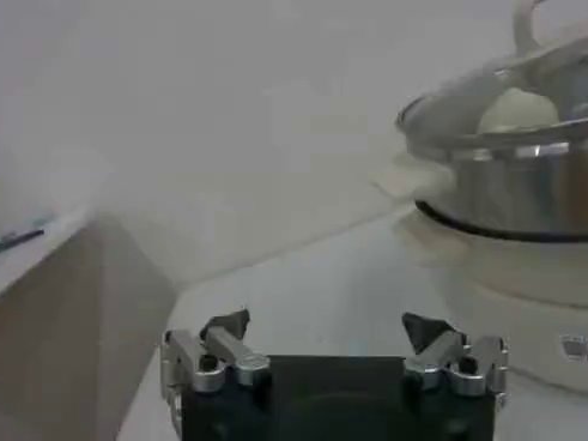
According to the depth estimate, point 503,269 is 11.0 in from the camera.
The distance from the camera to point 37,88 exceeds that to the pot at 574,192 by 16.8 in.
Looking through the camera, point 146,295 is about 30.6 in away.
